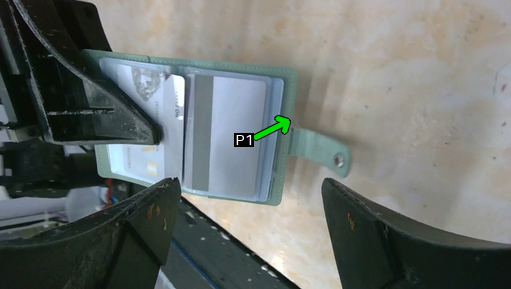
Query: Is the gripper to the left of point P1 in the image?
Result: yes
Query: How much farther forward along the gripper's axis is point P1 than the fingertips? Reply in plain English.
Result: Only counting the approach direction, point P1 is forward of the fingertip plane by 1.7 inches.
